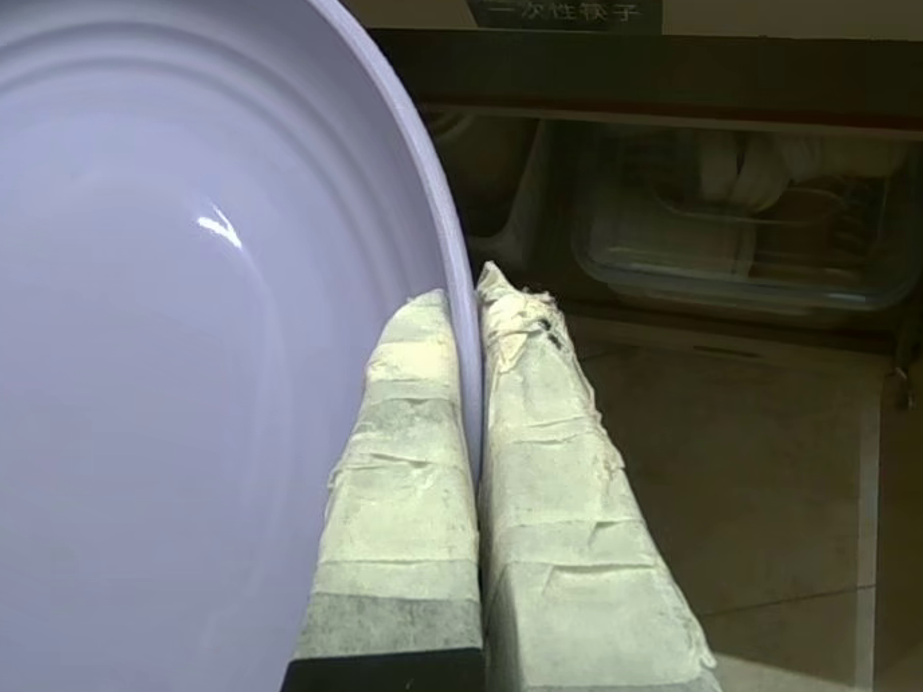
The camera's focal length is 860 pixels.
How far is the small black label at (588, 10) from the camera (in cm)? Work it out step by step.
Actual size ≈ 6.3 cm
Endpoints: (468, 8), (661, 12)
Size in pixels = sqrt((661 - 468)^2 + (12 - 8)^2) = 193 px
Distance from the camera = focal length * actual size / size in pixels = 860 * 6.3 / 193 = 28.1 cm
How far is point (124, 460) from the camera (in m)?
0.169
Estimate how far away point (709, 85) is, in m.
0.591
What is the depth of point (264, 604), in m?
0.154
